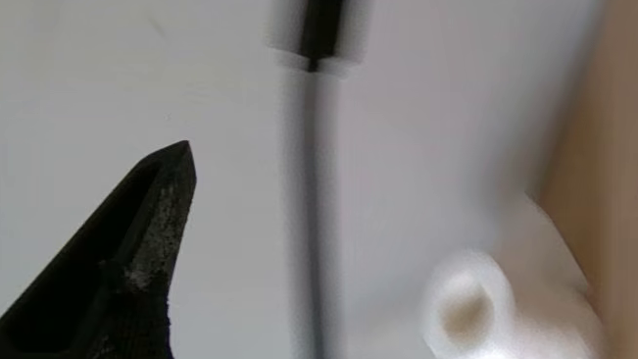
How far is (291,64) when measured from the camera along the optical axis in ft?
1.372

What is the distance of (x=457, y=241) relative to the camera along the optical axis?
493mm

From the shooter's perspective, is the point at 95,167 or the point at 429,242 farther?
the point at 429,242

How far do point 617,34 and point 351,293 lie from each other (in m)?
0.326

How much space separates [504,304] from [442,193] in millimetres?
107

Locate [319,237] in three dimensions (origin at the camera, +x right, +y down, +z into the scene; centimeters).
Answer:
(0.1, 4.1, 43.6)

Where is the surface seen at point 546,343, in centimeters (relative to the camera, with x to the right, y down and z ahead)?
(15.5, 11.2, 41.3)

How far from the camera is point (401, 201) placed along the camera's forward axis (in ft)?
1.526

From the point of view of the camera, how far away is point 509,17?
19.79 inches

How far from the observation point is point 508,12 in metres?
0.503

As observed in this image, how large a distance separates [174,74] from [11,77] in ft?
0.286

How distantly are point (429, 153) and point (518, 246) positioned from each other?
0.109 metres

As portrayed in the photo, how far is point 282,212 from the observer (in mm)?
422

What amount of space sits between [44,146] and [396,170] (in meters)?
0.234

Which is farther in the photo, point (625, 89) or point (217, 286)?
point (625, 89)

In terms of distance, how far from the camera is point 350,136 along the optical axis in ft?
1.452

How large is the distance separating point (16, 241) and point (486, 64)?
0.355m

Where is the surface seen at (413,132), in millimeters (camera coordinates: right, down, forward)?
(71, -35, 467)

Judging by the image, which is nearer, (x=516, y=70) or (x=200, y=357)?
(x=200, y=357)

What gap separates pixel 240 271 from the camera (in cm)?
41.1

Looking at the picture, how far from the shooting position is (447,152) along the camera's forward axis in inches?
19.00
